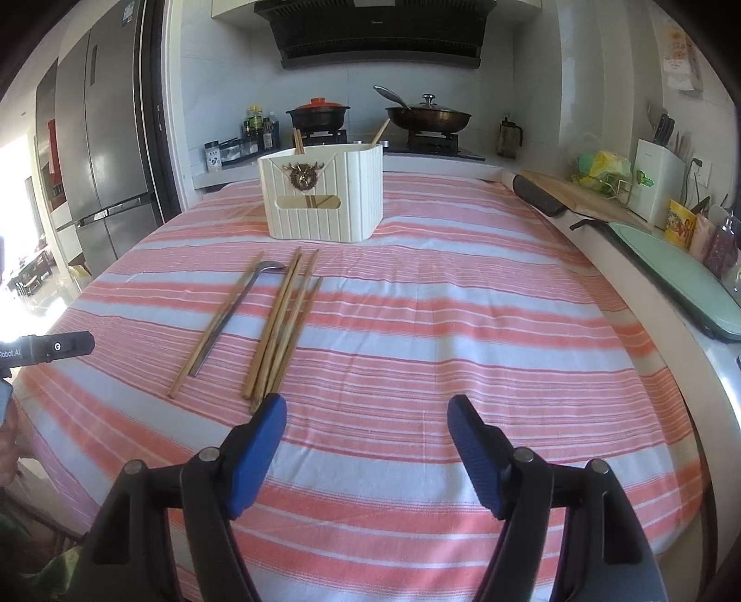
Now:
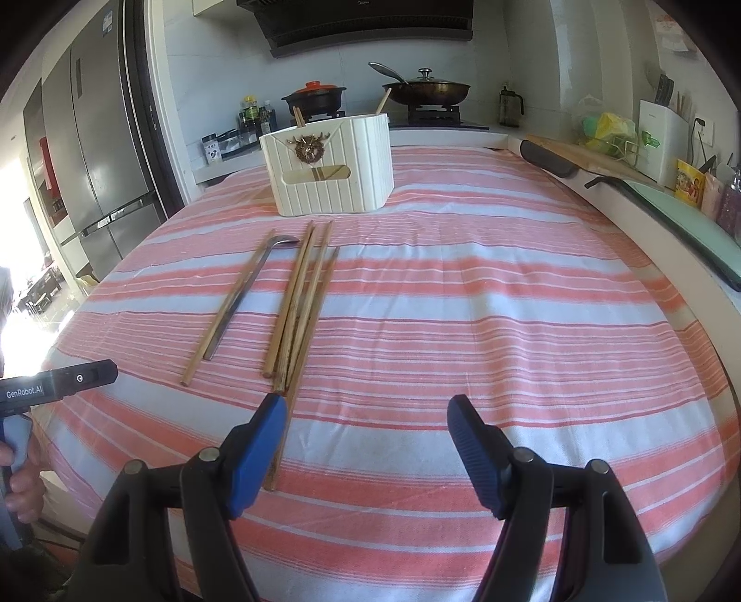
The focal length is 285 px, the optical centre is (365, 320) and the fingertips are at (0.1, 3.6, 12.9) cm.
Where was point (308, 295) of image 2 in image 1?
[288, 324]
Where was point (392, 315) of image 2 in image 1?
[363, 350]
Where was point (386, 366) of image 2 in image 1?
[352, 399]
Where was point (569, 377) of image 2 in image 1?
[522, 421]
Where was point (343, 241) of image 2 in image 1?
[326, 272]
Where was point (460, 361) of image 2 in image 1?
[418, 400]
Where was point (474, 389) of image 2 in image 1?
[428, 426]
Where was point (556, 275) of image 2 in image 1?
[525, 320]
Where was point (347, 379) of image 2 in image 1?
[315, 408]
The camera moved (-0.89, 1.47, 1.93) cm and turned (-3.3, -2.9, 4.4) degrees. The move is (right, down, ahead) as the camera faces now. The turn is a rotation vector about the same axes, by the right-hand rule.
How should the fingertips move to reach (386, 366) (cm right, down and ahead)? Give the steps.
Same point in image 1: (352, 399)
Lens distortion: too large to triangulate
Estimated depth ≈ 17.1 cm
Right of the camera = (x - centre x) · depth / focal length = (386 - 365) · 17.1 / 285 = 1.3 cm
Down from the camera = (y - centre y) · depth / focal length = (366 - 320) · 17.1 / 285 = 2.8 cm
From the fingertips = (right, down, depth) - fingertips = (1.3, 2.8, 17.1) - (0.1, 3.6, 12.9) = (1.2, -0.8, 4.2) cm
Between the fingers? no
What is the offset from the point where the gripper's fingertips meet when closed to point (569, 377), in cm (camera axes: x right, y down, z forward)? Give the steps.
Same point in image 1: (522, 421)
Lens distortion: too large to triangulate
Estimated depth ≈ 14.2 cm
Right of the camera ≈ 12.8 cm
Down from the camera ≈ 3.6 cm
From the fingertips = (right, down, depth) - fingertips = (12.8, 3.6, 14.2) - (0.1, 3.6, 12.9) = (12.7, 0.0, 1.3) cm
Between the fingers? no
